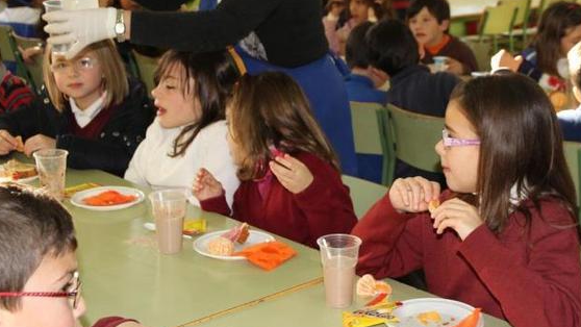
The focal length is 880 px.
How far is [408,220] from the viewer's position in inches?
94.0

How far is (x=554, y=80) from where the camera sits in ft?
15.3

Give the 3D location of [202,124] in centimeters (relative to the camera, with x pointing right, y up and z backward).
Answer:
(-31, 14, -312)

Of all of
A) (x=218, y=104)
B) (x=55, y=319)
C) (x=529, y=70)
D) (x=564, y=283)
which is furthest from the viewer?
(x=529, y=70)

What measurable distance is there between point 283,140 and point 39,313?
4.64 feet

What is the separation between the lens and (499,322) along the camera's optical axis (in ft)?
6.27

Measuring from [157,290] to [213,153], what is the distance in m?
0.98

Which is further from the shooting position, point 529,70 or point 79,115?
point 529,70

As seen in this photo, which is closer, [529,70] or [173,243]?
[173,243]

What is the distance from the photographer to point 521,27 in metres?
9.41

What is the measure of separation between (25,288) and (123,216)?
1.28 meters

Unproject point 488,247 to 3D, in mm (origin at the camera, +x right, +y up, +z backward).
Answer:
(435, -184, -1909)

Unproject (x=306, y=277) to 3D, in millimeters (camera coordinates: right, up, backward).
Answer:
(41, -283, -2187)

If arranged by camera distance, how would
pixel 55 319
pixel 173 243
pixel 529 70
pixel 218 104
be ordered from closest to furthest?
pixel 55 319
pixel 173 243
pixel 218 104
pixel 529 70

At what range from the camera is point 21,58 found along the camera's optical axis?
6277 millimetres

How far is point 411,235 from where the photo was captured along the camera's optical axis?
240 cm

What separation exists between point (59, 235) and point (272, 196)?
1.35m

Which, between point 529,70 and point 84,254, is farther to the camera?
point 529,70

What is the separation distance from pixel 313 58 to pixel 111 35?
3.00 feet

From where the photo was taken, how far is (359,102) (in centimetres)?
427

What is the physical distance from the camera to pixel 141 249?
241cm

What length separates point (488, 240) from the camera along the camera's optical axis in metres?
1.92

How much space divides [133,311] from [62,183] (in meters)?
0.95
